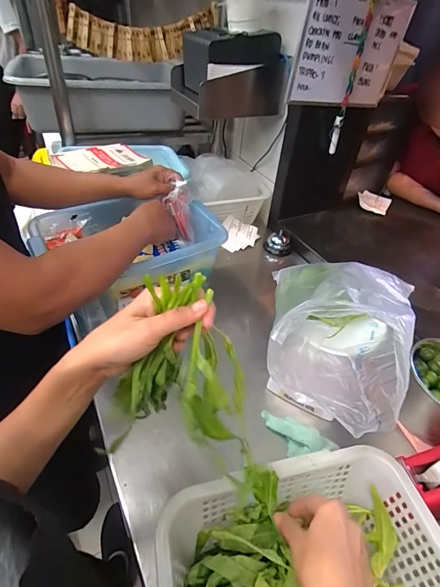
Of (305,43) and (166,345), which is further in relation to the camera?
(305,43)

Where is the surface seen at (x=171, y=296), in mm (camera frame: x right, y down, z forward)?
(-42, 2, 297)

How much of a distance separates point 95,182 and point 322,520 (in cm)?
67.0

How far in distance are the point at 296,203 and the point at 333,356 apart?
69.5 centimetres

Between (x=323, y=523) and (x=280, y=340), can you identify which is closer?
(x=323, y=523)

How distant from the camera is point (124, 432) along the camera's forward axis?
387 mm

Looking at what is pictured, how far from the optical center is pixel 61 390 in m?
0.299

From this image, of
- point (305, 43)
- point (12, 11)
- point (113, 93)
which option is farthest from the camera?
point (12, 11)

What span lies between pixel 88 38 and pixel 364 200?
2.970 ft

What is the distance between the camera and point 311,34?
669mm

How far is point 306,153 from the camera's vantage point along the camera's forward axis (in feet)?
2.993

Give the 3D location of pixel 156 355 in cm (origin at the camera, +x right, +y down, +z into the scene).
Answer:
(-5.8, 5.6, 31.5)

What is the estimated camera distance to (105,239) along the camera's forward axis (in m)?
0.503

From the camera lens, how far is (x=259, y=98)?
80.8 cm

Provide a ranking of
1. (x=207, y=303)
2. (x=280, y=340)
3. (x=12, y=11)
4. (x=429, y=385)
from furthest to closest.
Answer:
(x=12, y=11) → (x=429, y=385) → (x=280, y=340) → (x=207, y=303)

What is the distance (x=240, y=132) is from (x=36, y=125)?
23.52 inches

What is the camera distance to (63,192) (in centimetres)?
68.6

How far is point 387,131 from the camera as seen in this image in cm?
99.7

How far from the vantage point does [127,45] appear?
2.773 ft

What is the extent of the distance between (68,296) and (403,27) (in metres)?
0.934

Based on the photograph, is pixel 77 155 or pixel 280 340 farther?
pixel 77 155

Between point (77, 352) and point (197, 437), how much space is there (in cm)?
13.8

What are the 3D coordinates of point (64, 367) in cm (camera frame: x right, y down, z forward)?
(-13.2, 6.3, 29.6)
